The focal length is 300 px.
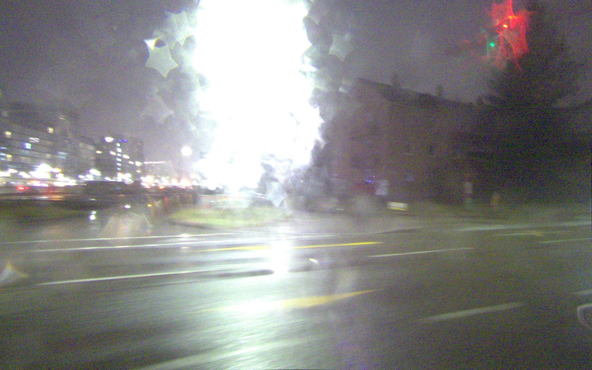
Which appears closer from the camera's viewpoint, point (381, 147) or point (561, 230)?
point (561, 230)

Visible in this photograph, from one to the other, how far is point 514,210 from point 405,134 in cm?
1237

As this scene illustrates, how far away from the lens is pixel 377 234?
398 inches

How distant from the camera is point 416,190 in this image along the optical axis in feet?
84.8

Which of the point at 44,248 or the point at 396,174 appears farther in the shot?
the point at 396,174

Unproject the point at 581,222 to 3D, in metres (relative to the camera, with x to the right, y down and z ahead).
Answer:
(14.66, 1.74, 15.74)

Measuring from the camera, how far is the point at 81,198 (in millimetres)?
24988

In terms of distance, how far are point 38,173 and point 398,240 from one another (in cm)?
2486

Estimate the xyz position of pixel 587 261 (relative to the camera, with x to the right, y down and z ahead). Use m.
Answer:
(6.34, 1.55, 6.65)

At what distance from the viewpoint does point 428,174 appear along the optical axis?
31864 mm

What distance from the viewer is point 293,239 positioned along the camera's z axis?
8778 millimetres

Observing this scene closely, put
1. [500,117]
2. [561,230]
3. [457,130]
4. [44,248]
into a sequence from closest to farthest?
[44,248] < [561,230] < [500,117] < [457,130]

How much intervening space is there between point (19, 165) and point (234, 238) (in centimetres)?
7523

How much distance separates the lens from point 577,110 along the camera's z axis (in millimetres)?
25787

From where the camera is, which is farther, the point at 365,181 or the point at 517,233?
the point at 365,181

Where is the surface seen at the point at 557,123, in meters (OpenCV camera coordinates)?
(21.91, -5.18, 25.72)

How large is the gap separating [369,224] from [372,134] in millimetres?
19303

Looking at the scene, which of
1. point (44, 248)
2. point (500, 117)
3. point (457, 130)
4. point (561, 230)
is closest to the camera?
point (44, 248)

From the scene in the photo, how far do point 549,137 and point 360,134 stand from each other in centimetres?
1569

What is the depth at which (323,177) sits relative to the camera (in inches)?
2254

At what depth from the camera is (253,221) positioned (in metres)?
12.4

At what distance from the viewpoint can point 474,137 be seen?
30690 millimetres

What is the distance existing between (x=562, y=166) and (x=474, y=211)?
16154mm
